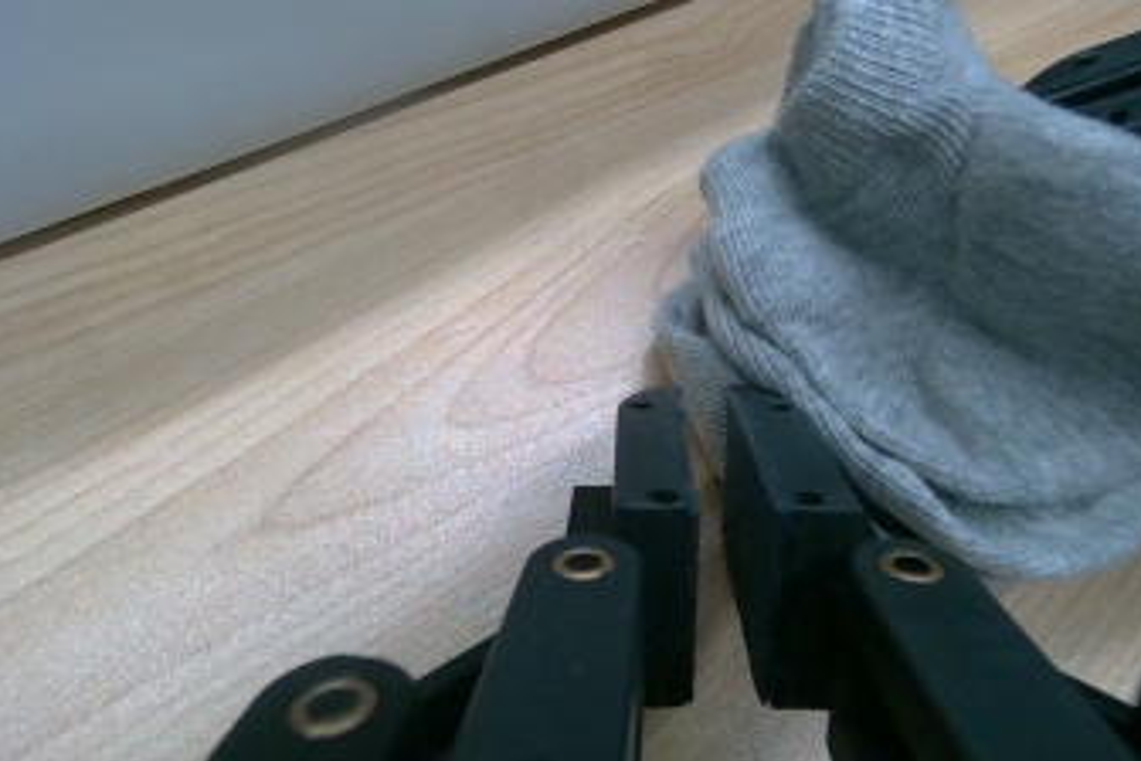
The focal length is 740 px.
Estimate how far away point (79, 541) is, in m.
0.100
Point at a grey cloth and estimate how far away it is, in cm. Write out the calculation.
Location: (1034, 297)
Endpoints: (893, 511), (1090, 123)
Size in pixels = √((1090 - 893)² + (511 - 123)²) = 435 px
Physical size ≈ 4.9 cm
Depth = focal length · physical size / size in pixels = 740 · 4.9 / 435 = 8.3 cm
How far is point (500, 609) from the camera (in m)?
0.103
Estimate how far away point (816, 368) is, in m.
0.094
